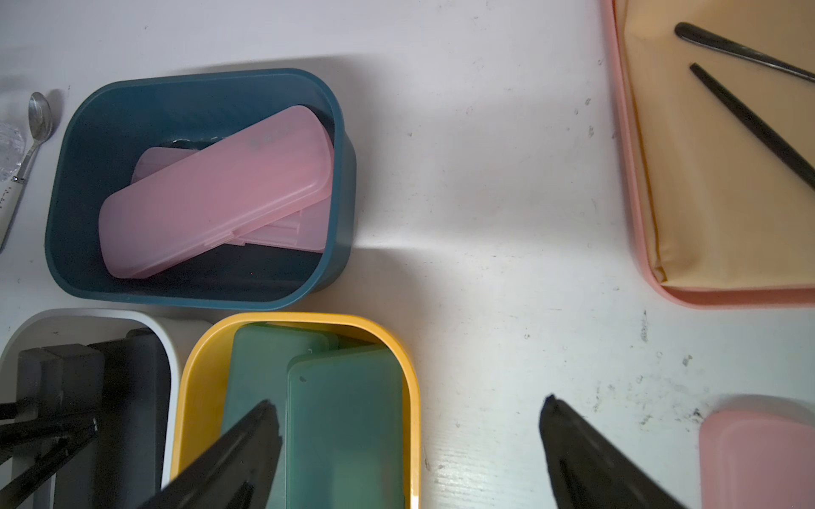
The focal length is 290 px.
Q1. Check whether the end effector's approach axis comes within 50 millimetres of the pink pencil case seen at (x=256, y=177).
A1. nope

Q2. left or right to line up w/ the blue tub seen at (x=137, y=115)?
A2. left

Q3. Would the hand remain short of the blue tub seen at (x=137, y=115) following a 530 millimetres forward move along its axis?
A3. nope

